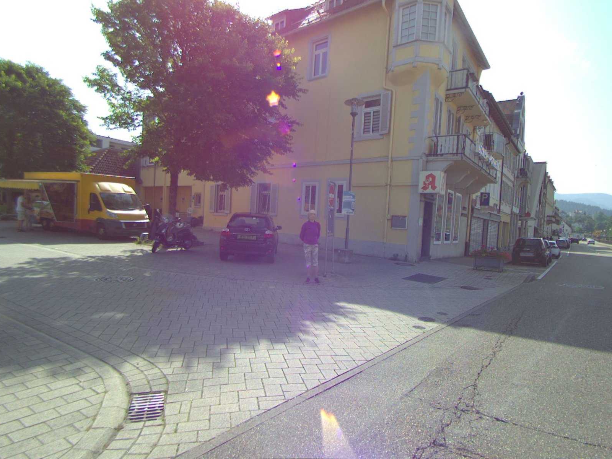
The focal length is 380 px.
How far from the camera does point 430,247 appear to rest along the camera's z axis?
1683 cm

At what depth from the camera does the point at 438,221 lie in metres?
17.6

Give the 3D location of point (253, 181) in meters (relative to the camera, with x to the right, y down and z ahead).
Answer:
(-2.90, -2.56, 20.93)

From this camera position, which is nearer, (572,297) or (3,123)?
(572,297)

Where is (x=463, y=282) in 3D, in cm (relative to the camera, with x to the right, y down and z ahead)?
(450, 145, 1078)

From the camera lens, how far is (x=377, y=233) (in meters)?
16.0

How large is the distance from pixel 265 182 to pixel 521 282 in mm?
15985

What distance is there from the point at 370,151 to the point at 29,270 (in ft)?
41.3

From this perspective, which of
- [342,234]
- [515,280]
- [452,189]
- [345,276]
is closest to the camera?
[345,276]

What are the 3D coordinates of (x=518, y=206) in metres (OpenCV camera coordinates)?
(26.28, -2.74, 46.84)

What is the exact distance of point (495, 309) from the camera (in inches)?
279

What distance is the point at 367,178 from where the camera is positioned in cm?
1629

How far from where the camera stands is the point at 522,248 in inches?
806

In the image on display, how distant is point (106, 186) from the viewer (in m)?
16.7

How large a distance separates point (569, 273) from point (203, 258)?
45.9 ft

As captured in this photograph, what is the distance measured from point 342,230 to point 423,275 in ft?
20.4

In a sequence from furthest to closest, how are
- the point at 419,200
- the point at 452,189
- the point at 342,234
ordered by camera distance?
the point at 452,189, the point at 342,234, the point at 419,200

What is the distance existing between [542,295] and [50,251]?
13.5 meters

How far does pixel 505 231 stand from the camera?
123ft

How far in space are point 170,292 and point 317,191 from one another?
11.8 metres

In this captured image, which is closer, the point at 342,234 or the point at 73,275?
the point at 73,275

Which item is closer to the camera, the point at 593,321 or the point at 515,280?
the point at 593,321

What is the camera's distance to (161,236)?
13.0m
